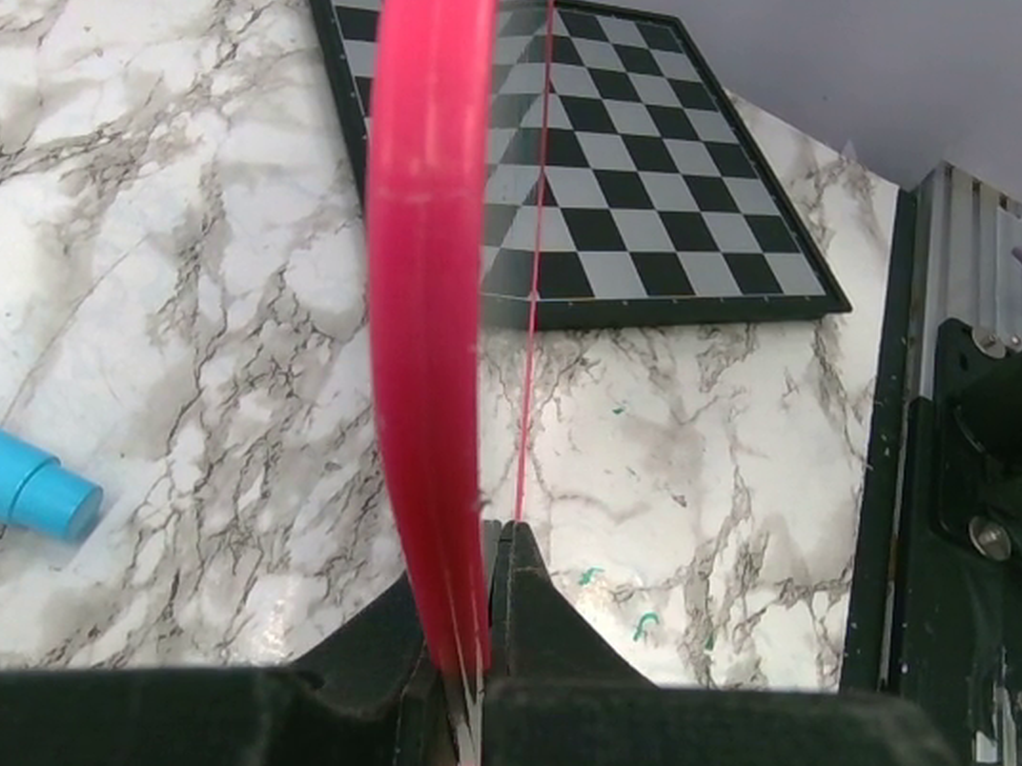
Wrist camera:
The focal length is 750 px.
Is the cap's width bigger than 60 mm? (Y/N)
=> N
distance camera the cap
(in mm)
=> 281 mm
